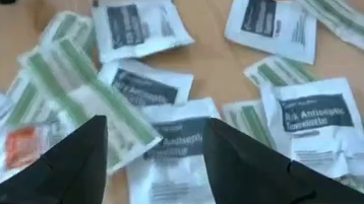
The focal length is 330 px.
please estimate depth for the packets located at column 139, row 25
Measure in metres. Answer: About 0.205 metres.
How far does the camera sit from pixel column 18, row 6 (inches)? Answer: Around 8.0 inches.
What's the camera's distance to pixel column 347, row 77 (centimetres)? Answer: Depth: 21.2 centimetres.
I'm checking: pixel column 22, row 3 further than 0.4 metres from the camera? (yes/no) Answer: No.
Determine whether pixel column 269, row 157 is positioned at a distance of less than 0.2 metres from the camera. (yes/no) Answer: Yes.
